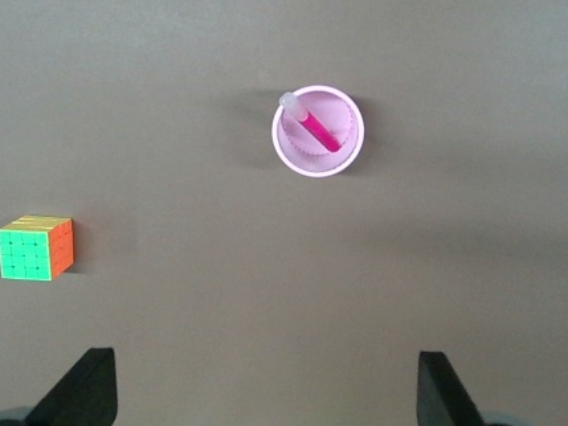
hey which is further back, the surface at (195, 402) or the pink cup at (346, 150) The surface at (195, 402).
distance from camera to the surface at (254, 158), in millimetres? 607 millimeters.
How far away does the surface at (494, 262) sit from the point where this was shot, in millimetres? 625 millimeters.
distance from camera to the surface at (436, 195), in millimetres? 607 millimeters.
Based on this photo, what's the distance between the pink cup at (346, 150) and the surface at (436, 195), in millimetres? 139 millimeters.
